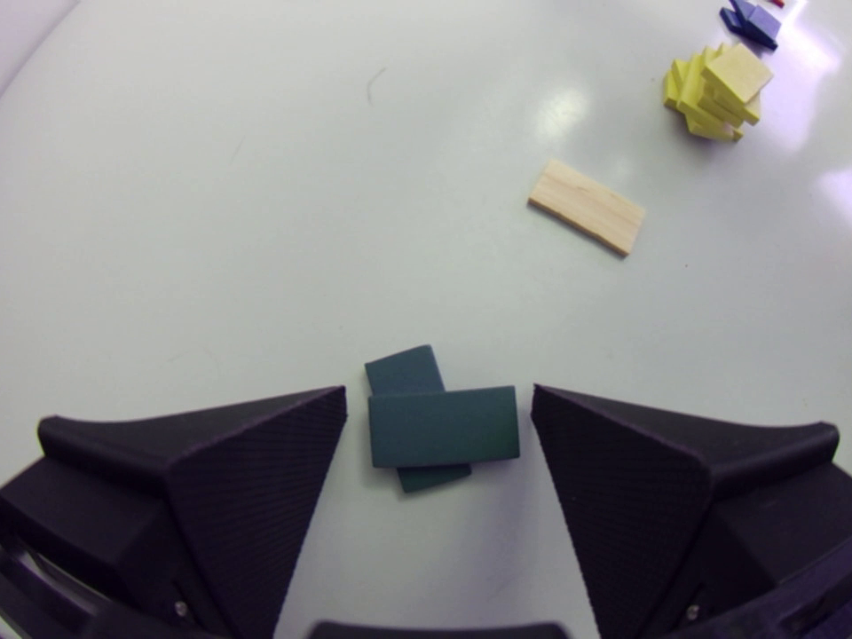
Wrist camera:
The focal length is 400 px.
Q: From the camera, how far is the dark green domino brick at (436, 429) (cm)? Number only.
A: 11.4
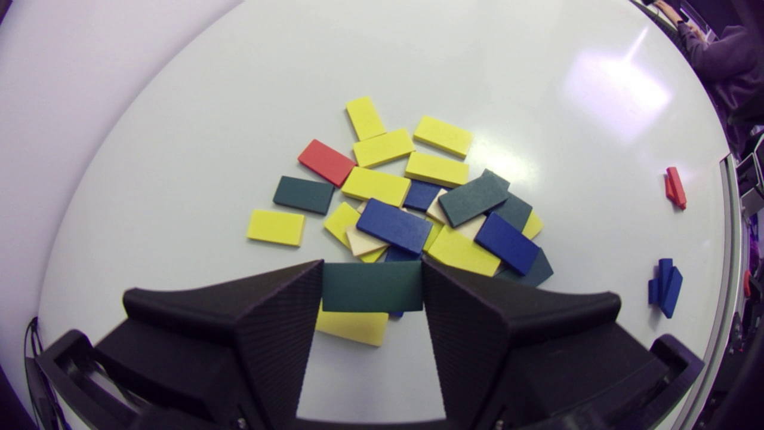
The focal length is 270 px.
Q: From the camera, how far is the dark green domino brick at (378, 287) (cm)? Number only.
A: 13.0
